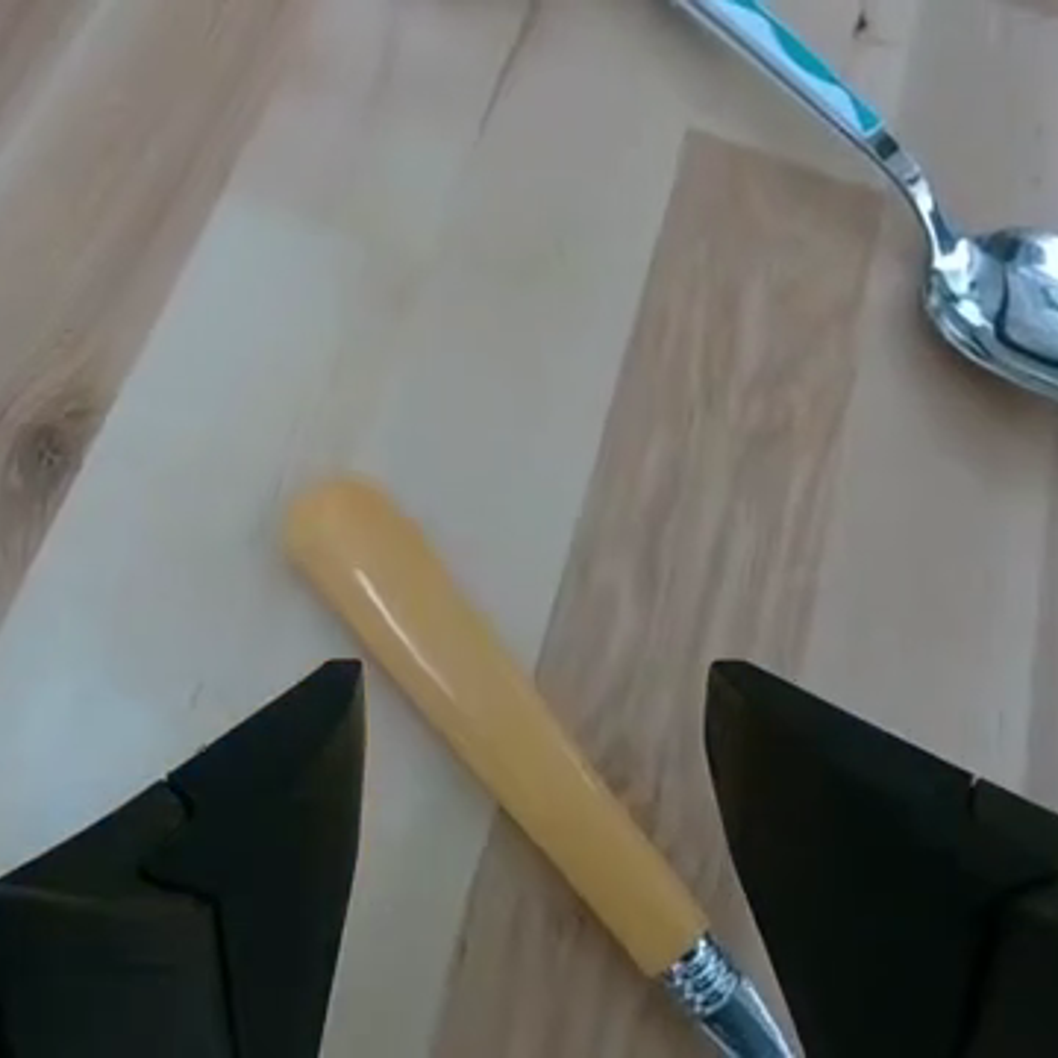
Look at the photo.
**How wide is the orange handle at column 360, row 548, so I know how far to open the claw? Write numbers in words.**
Sixteen millimetres.

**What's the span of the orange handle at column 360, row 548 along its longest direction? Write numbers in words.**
Ninety-seven millimetres.

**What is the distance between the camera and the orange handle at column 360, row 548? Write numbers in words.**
One hundred sixty-five millimetres.

